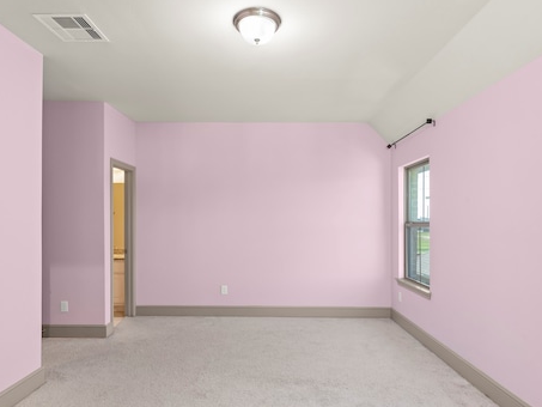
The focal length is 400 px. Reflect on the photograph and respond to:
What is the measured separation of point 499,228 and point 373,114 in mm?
2392

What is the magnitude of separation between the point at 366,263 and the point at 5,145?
4130 mm

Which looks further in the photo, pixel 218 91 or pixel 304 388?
pixel 218 91

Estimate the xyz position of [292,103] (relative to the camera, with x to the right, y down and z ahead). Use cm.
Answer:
(23, -109, 442)

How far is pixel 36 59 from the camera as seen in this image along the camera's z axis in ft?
9.83

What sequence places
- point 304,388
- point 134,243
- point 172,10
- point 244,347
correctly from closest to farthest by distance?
1. point 172,10
2. point 304,388
3. point 244,347
4. point 134,243

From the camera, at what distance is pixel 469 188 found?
3270mm

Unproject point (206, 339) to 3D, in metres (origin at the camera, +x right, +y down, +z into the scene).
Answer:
(-0.69, 1.46, 4.15)

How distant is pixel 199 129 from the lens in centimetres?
525

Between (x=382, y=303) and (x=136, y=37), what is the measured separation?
13.6 ft

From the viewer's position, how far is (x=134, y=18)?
2.54 meters

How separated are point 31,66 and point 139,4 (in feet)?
3.77

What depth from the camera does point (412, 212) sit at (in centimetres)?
490

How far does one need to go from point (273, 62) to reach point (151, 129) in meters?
2.54

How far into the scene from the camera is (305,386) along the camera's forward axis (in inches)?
117

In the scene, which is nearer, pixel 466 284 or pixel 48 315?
pixel 466 284

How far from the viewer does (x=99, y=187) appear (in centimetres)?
424

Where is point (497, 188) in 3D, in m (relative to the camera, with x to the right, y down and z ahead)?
(1.62, -0.10, 2.88)

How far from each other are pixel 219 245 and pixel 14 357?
2805 millimetres

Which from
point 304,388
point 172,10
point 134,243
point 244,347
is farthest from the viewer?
point 134,243

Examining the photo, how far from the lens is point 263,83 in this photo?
3763 mm

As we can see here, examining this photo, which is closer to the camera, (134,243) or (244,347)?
(244,347)

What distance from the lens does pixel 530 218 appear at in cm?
250
